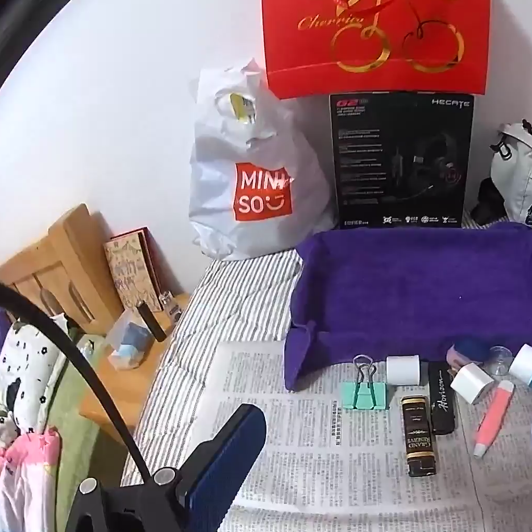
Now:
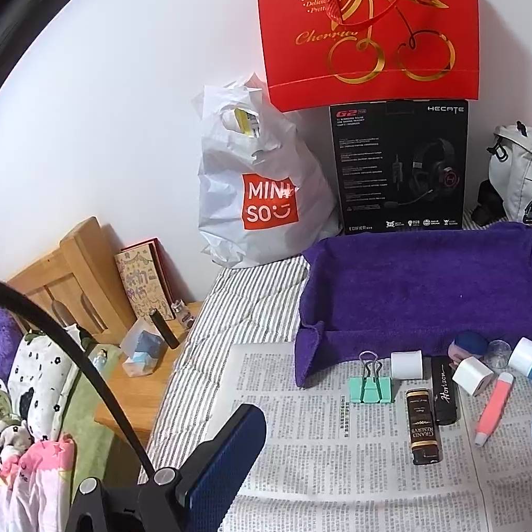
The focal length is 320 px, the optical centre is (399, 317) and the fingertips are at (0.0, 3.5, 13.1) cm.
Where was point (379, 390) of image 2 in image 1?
[373, 395]
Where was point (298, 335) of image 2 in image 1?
[288, 334]
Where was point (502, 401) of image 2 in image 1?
[502, 410]
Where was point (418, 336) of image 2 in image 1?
[416, 339]
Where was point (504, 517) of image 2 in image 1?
out of view
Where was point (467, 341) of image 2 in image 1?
[467, 346]
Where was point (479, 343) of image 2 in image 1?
[479, 348]
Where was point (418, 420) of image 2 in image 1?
[414, 429]
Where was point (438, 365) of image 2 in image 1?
[436, 371]
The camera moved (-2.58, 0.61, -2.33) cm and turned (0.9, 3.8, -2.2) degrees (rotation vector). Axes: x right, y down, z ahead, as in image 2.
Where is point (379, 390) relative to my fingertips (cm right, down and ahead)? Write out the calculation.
Same point in image 1: (373, 395)
Lens distortion: small
Without the rotation = (373, 395) rotated by (-0.9, -3.8, 2.2) degrees = (348, 400)
Disparity in x = 348 - 379 = -31 px
Pixels from centre = 348 - 399 = -51 px
Depth = (focal length × move right - pixels from centre × move ahead) / disparity = (320 × (-2.58) - (-51) × (-2.33)) / (-31) = (-825.6 - 118.83) / (-31) = -944.43 / (-31) = 30.5 cm
Right of the camera ≈ -2.0 cm
Down from the camera ≈ 7.1 cm
Offset = (right, down, depth) - fingertips = (-2.0, 7.1, 30.5) - (0.0, 3.5, 13.1) = (-2.0, 3.6, 17.4) cm
Between the fingers? no
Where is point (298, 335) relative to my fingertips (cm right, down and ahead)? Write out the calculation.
Same point in image 1: (288, 334)
Lens distortion: small
Without the rotation = (288, 334) rotated by (-0.9, -3.8, 2.2) degrees = (263, 335)
Disparity in x = 263 - 298 = -35 px
Pixels from centre = 263 - 399 = -136 px
Depth = (focal length × move right - pixels from centre × move ahead) / disparity = (320 × (-2.58) - (-136) × (-2.33)) / (-35) = (-825.6 - 316.88) / (-35) = -1142.48 / (-35) = 32.6 cm
Right of the camera ≈ -10.8 cm
Down from the camera ≈ 1.9 cm
Offset = (right, down, depth) - fingertips = (-10.8, 1.9, 32.6) - (0.0, 3.5, 13.1) = (-10.8, -1.6, 19.5) cm
Between the fingers? no
